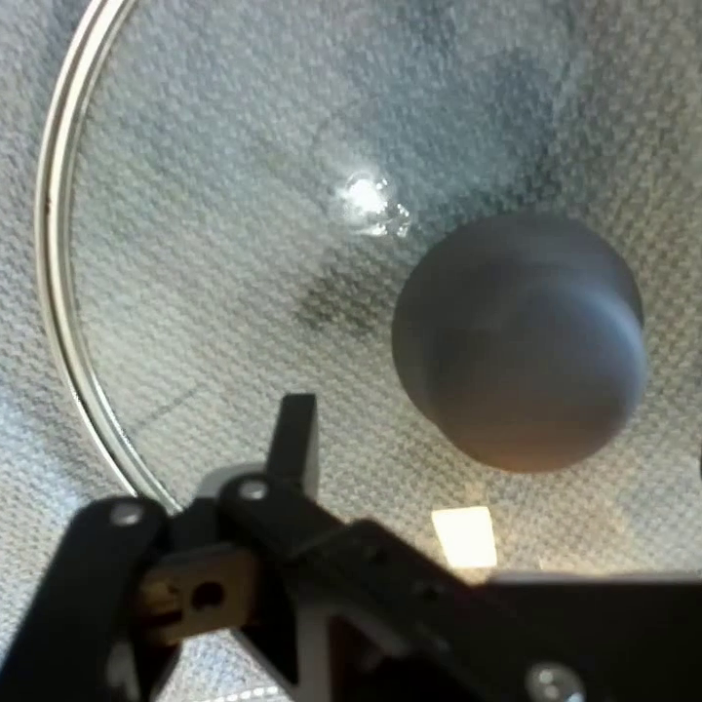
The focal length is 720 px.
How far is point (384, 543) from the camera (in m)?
0.094
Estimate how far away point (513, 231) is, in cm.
16.0
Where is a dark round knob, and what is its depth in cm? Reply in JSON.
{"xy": [517, 313], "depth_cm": 14.7}
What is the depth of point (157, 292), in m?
0.211
